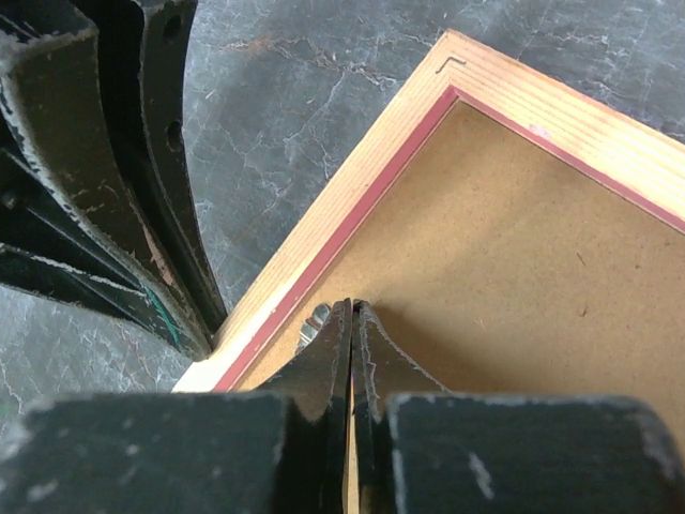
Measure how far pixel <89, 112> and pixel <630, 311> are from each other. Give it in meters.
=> 0.136
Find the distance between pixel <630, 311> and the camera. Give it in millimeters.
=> 112
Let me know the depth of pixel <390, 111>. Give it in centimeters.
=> 15.4
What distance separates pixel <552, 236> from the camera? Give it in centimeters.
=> 12.7
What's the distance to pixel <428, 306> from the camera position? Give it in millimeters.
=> 143
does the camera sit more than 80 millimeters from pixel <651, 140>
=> Yes
